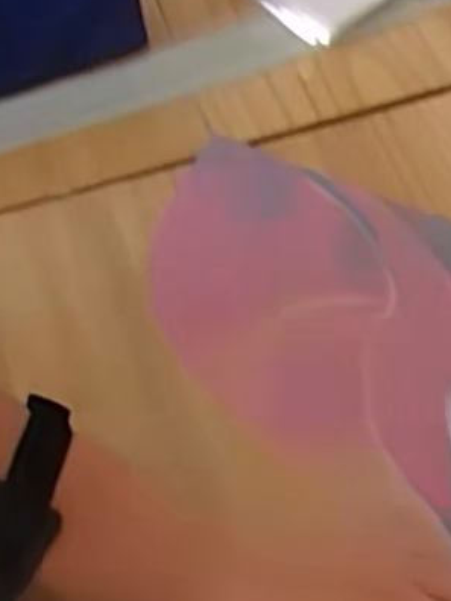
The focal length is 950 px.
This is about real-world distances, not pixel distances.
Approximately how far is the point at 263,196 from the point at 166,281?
0.262 feet

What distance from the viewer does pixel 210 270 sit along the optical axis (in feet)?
1.826

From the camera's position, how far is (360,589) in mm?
413

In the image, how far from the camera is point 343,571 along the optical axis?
0.417 m

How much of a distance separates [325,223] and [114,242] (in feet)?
0.414

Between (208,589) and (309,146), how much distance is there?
29.1 cm

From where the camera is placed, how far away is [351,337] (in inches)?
20.96

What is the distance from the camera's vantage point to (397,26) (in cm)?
63.9

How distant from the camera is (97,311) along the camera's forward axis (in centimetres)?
55.1

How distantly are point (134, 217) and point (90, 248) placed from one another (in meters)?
0.033

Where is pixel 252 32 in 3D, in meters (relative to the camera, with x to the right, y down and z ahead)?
(0.019, -0.184, 0.636)

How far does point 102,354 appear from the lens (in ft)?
1.776

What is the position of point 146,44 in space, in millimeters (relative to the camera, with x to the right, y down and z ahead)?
(-54, -176, 635)

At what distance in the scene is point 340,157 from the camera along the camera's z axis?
0.599 m

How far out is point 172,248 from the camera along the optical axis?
1.853 feet

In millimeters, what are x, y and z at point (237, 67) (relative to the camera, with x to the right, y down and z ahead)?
(8, -157, 628)
